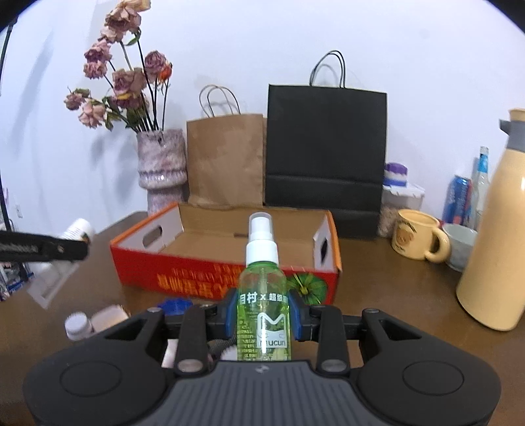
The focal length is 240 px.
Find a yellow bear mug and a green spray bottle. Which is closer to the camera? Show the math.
Yellow bear mug: pixel (416, 231), depth ≈ 40.7 cm
Green spray bottle: pixel (263, 309), depth ≈ 11.9 cm
Comparison: 11.9 < 40.7
Closer to the camera: green spray bottle
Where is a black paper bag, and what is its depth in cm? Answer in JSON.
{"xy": [327, 135], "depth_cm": 45.4}
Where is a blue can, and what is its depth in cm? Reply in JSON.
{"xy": [456, 203], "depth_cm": 49.6}
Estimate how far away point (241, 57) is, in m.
0.502
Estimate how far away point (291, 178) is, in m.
0.501
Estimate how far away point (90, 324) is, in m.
0.235
